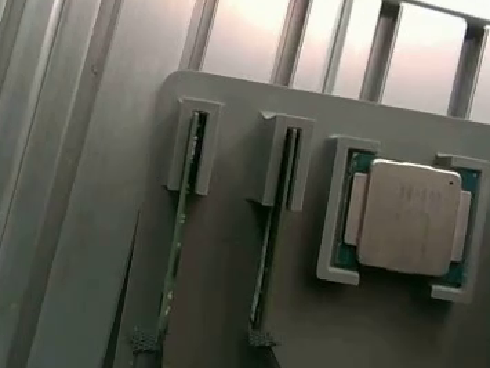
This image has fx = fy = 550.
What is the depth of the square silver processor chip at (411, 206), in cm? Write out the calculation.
True size ≈ 4.3 cm
Edge pixels: (401, 272), (418, 165)
Size in the image = √((418 − 401)² + (272 − 165)²) = 108 px
Depth = focal length × true size / size in the image = 550 × 4.3 / 108 = 21.9 cm
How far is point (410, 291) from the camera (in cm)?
22.7
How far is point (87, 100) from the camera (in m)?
0.238
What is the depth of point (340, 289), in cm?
22.6
